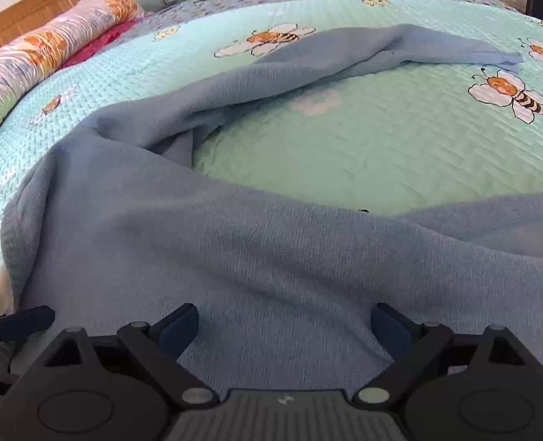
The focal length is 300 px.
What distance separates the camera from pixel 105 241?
0.20 m

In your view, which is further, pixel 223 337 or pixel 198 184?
pixel 198 184

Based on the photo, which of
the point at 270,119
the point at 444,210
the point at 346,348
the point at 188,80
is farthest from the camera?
the point at 188,80

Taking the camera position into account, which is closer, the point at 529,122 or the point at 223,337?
the point at 223,337

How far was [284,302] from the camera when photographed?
5.80 inches

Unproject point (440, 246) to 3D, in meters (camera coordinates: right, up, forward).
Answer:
(0.078, -0.011, 0.123)

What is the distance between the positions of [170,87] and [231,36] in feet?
0.69

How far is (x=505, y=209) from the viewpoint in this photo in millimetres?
145

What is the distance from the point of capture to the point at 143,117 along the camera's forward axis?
23.4 cm

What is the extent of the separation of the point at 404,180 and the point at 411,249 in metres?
0.08

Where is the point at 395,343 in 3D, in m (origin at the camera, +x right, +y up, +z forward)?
(0.044, -0.044, 0.095)

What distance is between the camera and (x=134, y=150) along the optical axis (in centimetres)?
22.2

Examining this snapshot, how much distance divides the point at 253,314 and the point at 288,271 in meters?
0.03

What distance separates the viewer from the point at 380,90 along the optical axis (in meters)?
0.27

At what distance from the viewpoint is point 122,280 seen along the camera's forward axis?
0.18 metres

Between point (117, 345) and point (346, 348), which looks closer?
point (117, 345)

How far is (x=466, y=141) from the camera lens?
0.21 metres

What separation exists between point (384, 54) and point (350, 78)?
6.7 centimetres

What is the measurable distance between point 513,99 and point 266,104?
283 millimetres

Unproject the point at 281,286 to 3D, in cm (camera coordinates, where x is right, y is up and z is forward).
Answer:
(0.5, -3.3, 14.8)

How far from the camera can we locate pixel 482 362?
0.06m

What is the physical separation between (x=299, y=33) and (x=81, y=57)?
1.02m

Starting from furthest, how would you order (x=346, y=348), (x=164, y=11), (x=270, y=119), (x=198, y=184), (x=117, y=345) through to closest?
1. (x=164, y=11)
2. (x=270, y=119)
3. (x=198, y=184)
4. (x=346, y=348)
5. (x=117, y=345)
